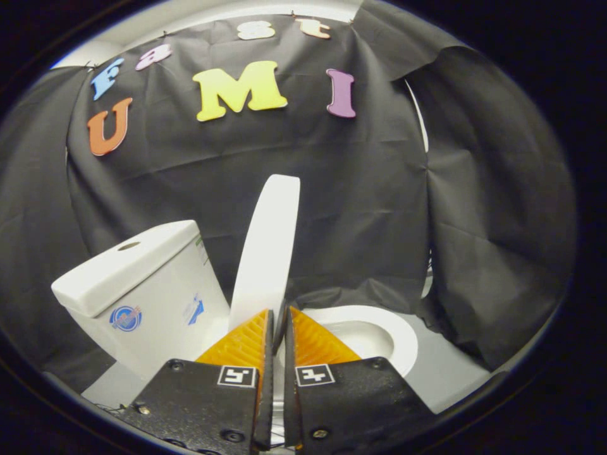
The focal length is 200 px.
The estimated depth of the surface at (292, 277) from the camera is 109.9 centimetres.
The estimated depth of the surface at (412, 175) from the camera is 86.0 centimetres.
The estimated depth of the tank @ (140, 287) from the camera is 20.5 centimetres.
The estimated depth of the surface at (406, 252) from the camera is 100.8 centimetres.
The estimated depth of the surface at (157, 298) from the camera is 23.8 centimetres.
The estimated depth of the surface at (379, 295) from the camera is 109.8 centimetres.
